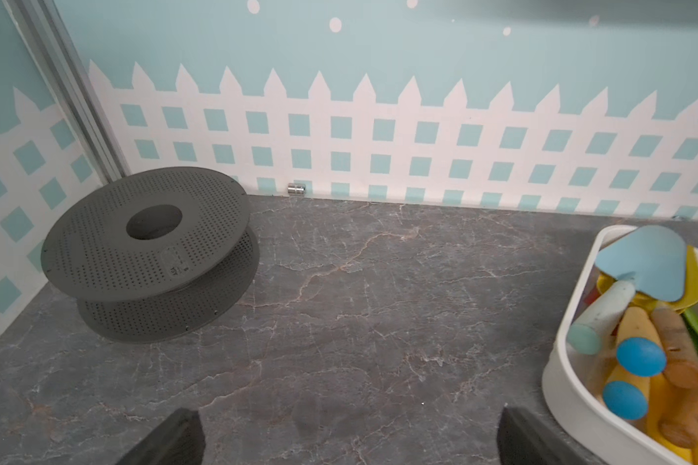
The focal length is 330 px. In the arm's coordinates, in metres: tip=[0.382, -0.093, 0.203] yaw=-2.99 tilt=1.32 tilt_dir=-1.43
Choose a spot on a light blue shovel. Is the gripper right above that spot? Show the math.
Light blue shovel: at (644, 262)
Spot straight below the gripper: below the image
Gap right in the image ≈ 0.312 m
Gap up in the image ≈ 0.200 m
Image right, in the arm's axes = (cos(yaw), sin(yaw)) = (cos(-2.99), sin(-2.99)) = (-0.989, -0.151)
Image up, in the arm's axes = (-sin(yaw), cos(yaw)) = (0.151, -0.989)
Move = gap right × image right + gap up × image up = 0.312 × (-0.989, -0.151) + 0.200 × (0.151, -0.989) = (-0.278, -0.245) m
New position = tip + move = (0.382, -0.093) + (-0.278, -0.245) = (0.104, -0.338) m
Distance to move = √((-0.278)² + (-0.245)²) = 0.371 m
Lined up (within 0.02 m)? 0.371 ≥ 0.02, so no
